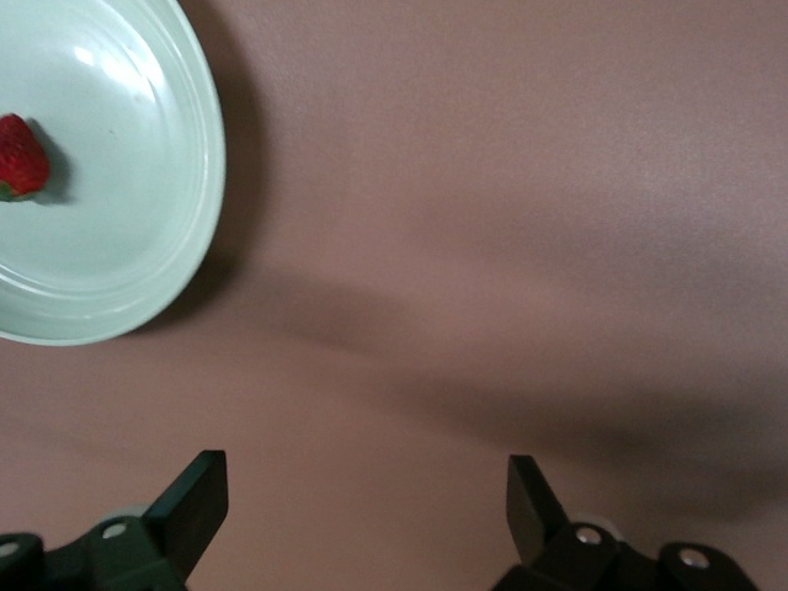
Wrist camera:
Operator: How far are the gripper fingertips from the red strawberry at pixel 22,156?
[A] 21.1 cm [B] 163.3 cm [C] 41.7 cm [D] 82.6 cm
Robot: A
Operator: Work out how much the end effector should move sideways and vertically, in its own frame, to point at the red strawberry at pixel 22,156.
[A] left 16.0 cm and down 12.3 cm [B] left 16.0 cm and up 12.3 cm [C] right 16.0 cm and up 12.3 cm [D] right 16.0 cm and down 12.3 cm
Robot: B
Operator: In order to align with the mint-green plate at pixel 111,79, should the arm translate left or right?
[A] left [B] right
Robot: A
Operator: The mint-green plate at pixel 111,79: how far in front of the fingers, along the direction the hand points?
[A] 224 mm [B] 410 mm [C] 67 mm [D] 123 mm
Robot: C
